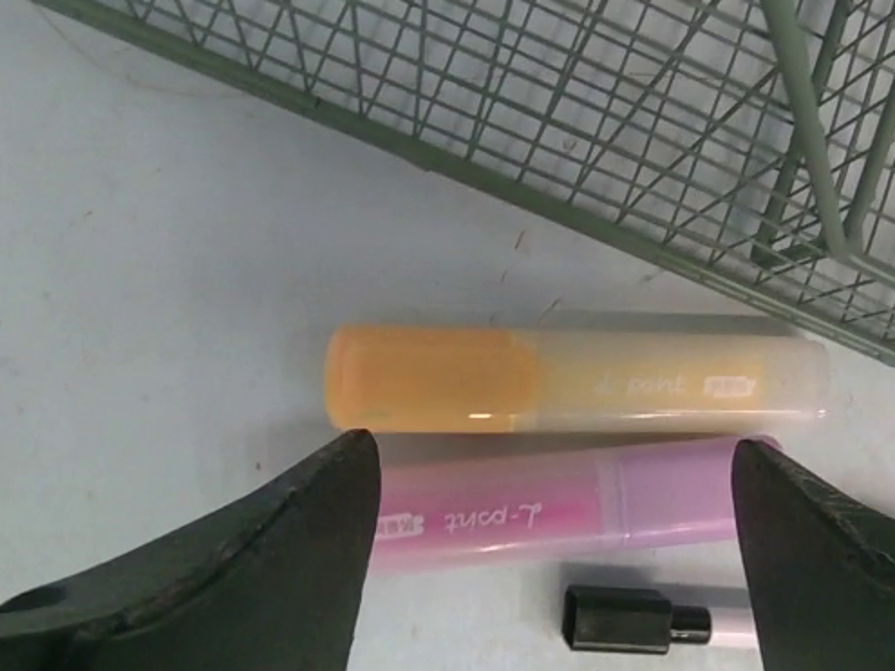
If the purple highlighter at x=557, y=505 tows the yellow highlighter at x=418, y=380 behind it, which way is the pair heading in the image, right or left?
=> right
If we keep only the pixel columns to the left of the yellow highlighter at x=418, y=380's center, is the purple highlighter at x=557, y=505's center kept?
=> no
